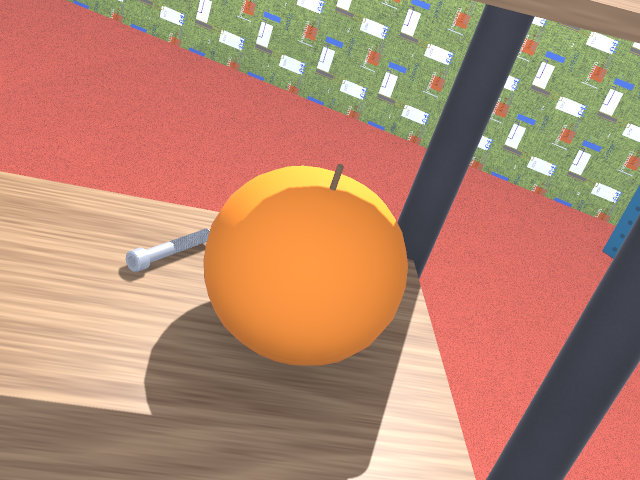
**Question:** Camera distance of the bolt at (x=163, y=250)?
**Answer:** By my estimate, the bolt at (x=163, y=250) is 0.40 m from the camera.

**Question:** I'd like the distance from the camera to pixel (x=271, y=238).
**Answer:** Pixel (x=271, y=238) lies at roughly 0.33 m from the camera.

**Question:** Pixel (x=462, y=330) — depth?
**Answer:** In camera coordinates, pixel (x=462, y=330) has a depth of 2.66 m.

**Question:** Seen from the camera, which is farther off, pixel (x=444, y=187) or pixel (x=462, y=209)?
**Answer:** Out of pixel (x=444, y=187) and pixel (x=462, y=209), the one further from the camera is pixel (x=462, y=209).

**Question:** Which is more close to camera, pixel (x=517, y=316) or pixel (x=462, y=396)?
**Answer:** Comparing pixel (x=517, y=316) with pixel (x=462, y=396), the nearer to the camera is pixel (x=462, y=396).

**Question:** the depth at pixel (x=184, y=196)?
**Answer:** The camera's distance to pixel (x=184, y=196) comes out to 2.80 m.

**Question:** How far is pixel (x=462, y=330) from pixel (x=462, y=396)?
**Answer:** The distance of pixel (x=462, y=330) from pixel (x=462, y=396) is about 0.28 m.

